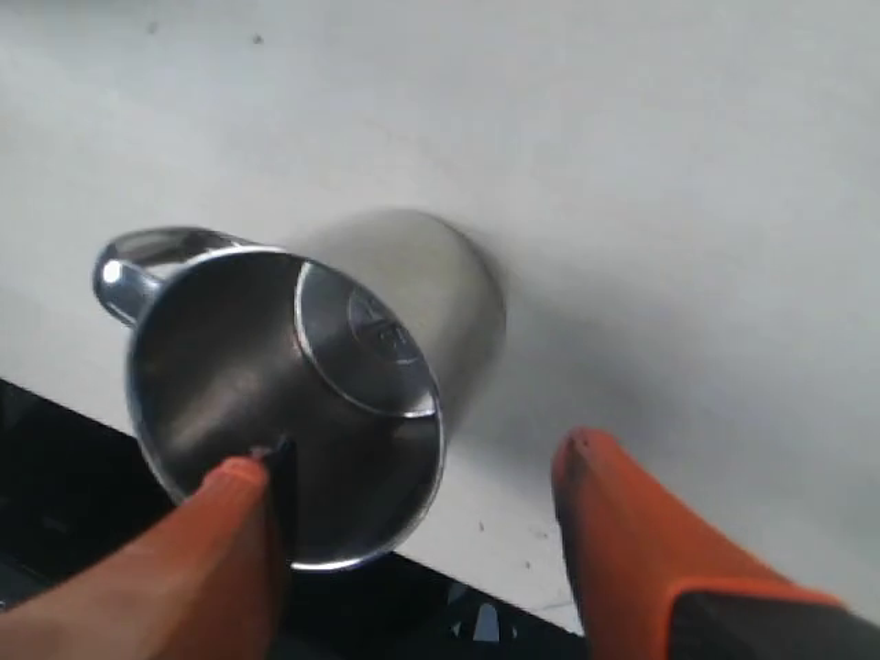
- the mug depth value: 24 cm.
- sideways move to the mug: Left: 3 cm.
